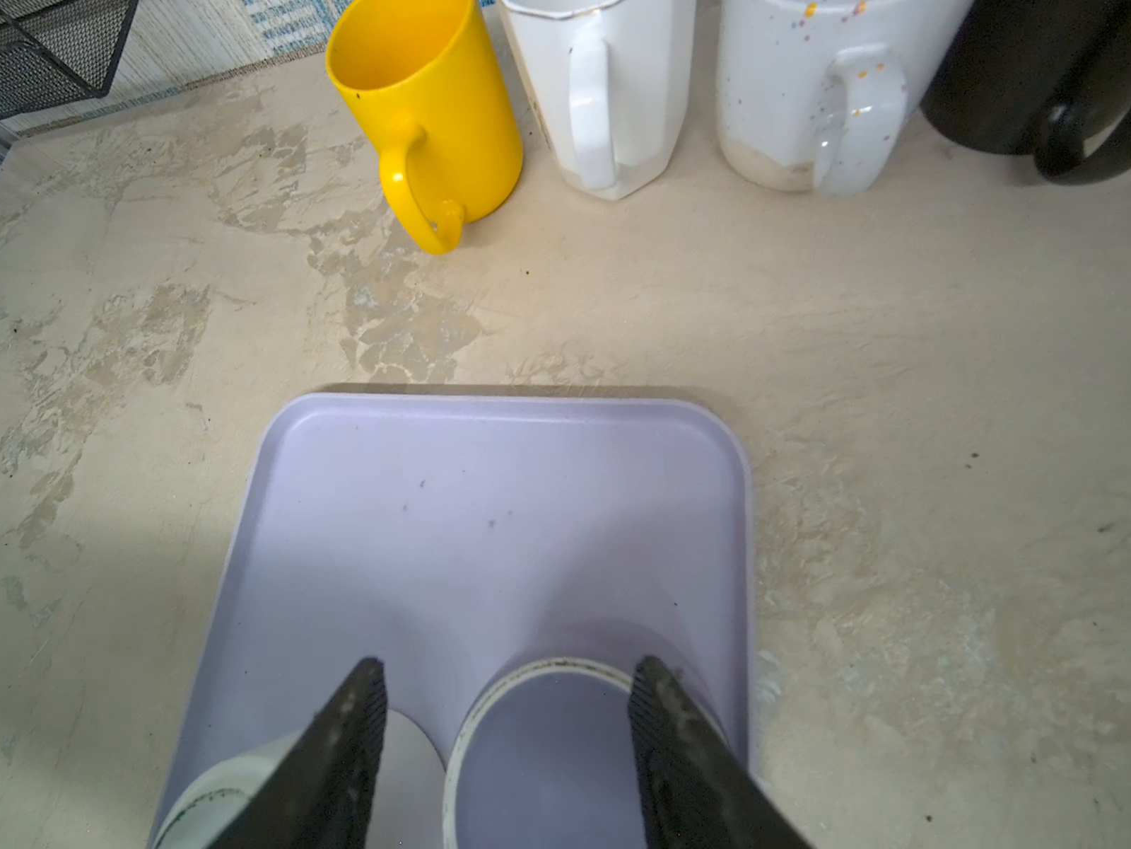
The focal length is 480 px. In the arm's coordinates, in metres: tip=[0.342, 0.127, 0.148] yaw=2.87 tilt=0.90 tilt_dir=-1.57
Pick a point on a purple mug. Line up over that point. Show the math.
Purple mug: at (543, 765)
Going straight down, the gripper lands at: (552, 672)
Gap right in the picture ≈ -0.004 m
Gap up in the picture ≈ -0.022 m
Picture right, in the arm's axes = (cos(yaw), sin(yaw)) = (cos(2.87), sin(2.87)) = (-0.963, 0.268)
Picture up, in the arm's axes = (-sin(yaw), cos(yaw)) = (-0.268, -0.963)
Move = gap right × picture right + gap up × picture up = -0.004 × (-0.963, 0.268) + (-0.022) × (-0.268, -0.963) = (0.010, 0.020) m
Target = tip + move = (0.342, 0.127) + (0.010, 0.020) = (0.352, 0.147) m
Distance to move = √(0.010² + 0.020²) = 0.022 m
Lined up before moving (within 0.02 m)? 0.022 ≥ 0.02, so no
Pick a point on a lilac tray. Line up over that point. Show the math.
Lilac tray: at (499, 478)
Going straight down, the gripper lands at: (552, 672)
Gap right in the picture ≈ -0.044 m
Gap up in the picture ≈ 0.078 m
Picture right, in the arm's axes = (cos(yaw), sin(yaw)) = (cos(2.87), sin(2.87)) = (-0.963, 0.268)
Picture up, in the arm's axes = (-sin(yaw), cos(yaw)) = (-0.268, -0.963)
Move = gap right × picture right + gap up × picture up = -0.044 × (-0.963, 0.268) + 0.078 × (-0.268, -0.963) = (0.021, -0.087) m
Target = tip + move = (0.342, 0.127) + (0.021, -0.087) = (0.363, 0.040) m
Distance to move = √(0.021² + (-0.087)²) = 0.089 m
Lined up before moving (within 0.02 m)? 0.089 ≥ 0.02, so no
